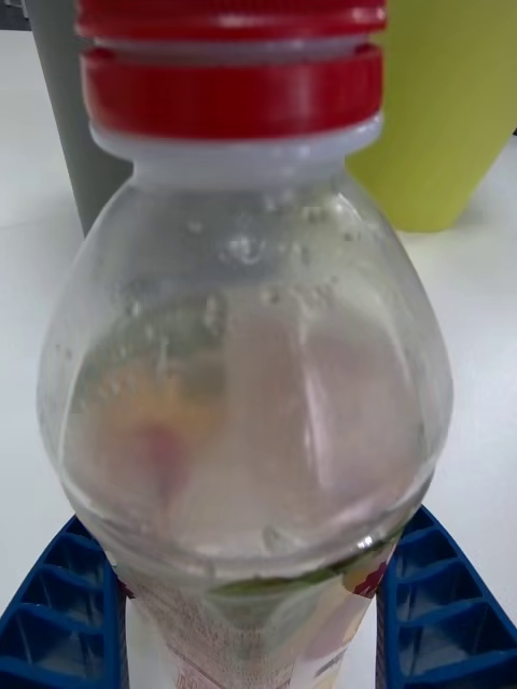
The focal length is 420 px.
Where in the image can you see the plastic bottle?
(248, 378)

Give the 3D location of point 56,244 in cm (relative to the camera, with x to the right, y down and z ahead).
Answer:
(-15.8, -8.0, 33.2)

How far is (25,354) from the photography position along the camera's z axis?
10.00 inches

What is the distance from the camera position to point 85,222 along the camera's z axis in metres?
0.279

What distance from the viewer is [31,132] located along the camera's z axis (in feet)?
1.478

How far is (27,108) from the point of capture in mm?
490

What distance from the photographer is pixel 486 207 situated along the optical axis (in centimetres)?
50.5

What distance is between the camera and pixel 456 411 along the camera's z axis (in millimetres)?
268

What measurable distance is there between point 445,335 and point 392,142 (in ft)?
0.613

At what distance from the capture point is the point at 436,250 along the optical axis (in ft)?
1.360

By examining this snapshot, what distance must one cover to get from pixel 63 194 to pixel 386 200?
30.6 cm

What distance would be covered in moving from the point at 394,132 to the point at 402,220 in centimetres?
8.4

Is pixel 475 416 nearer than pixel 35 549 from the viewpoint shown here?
No

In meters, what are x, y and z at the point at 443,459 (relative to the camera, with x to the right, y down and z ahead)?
(0.107, 0.064, 0.241)

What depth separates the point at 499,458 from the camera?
0.247 metres

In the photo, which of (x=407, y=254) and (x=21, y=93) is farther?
(x=21, y=93)

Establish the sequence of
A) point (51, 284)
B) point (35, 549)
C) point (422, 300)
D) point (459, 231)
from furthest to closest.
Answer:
point (459, 231) → point (422, 300) → point (51, 284) → point (35, 549)

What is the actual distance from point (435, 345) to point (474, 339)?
45 mm
